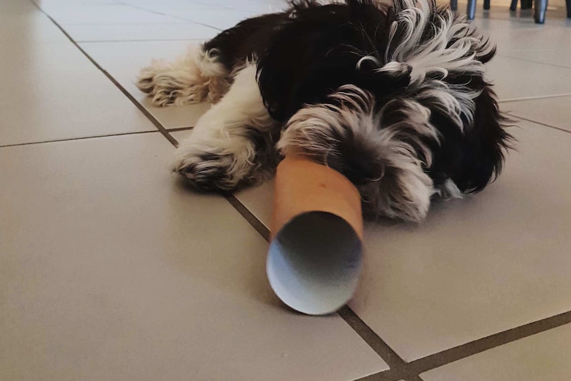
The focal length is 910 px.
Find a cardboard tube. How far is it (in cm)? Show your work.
Location: (314, 236)
Endpoints: (310, 160), (318, 313)
Size in pixels = sqrt((318 - 310)^2 + (313 - 160)^2) = 153 px
Actual size: about 7.5 cm
Distance = focal length * actual size / size in pixels = 910 * 7.5 / 153 = 44.6 cm
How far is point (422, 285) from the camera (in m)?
0.46
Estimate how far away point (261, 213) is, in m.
0.52
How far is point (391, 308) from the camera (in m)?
0.44
